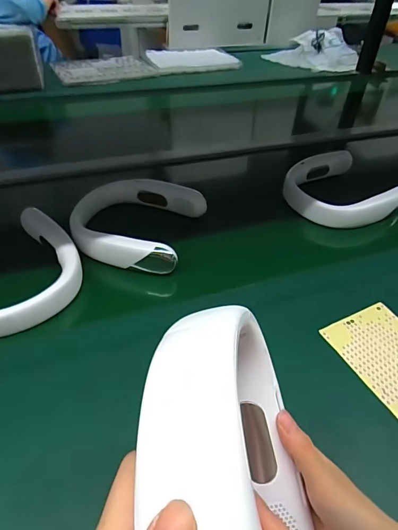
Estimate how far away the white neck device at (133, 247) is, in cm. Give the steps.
Edge pixels: (71, 213), (206, 212)
Real size ≈ 22.4 cm
Size in the image = sqrt((206 - 71)^2 + (213 - 212)^2) = 135 px
Focal length ≈ 370 px
Distance from the camera = focal length * real size / size in the image = 370 * 22.4 / 135 = 61.4 cm
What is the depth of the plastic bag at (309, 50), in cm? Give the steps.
Edge pixels: (261, 56), (358, 56)
Real size ≈ 37.5 cm
Size in the image = 358 - 261 = 97 px
Distance from the camera = focal length * real size / size in the image = 370 * 37.5 / 97 = 143.0 cm
